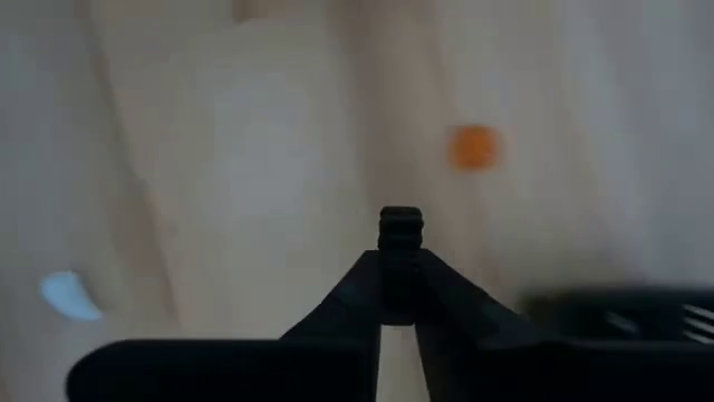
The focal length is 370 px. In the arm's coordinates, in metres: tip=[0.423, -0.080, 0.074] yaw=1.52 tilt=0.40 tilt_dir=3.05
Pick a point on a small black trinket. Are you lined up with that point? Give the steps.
Small black trinket: at (653, 316)
Going straight down, the gripper lands at: (379, 244)
Error right in the image ~ 0.145 m
Error up in the image ~ -0.039 m
Image right, in the arm's axes = (cos(yaw), sin(yaw)) = (cos(1.52), sin(1.52)) = (0.051, 0.999)
Image up, in the arm's axes = (-sin(yaw), cos(yaw)) = (-0.999, 0.051)
Move = error right * image right + error up * image up = 0.145 * (0.051, 0.999) + (-0.039) * (-0.999, 0.051) = (0.046, 0.143) m
New position = tip + move = (0.423, -0.080) + (0.046, 0.143) = (0.469, 0.063) m
Distance to move = sqrt(0.046**2 + 0.143**2) = 0.150 m
Lined up (within 0.02 m)? 0.150 >= 0.02, so no
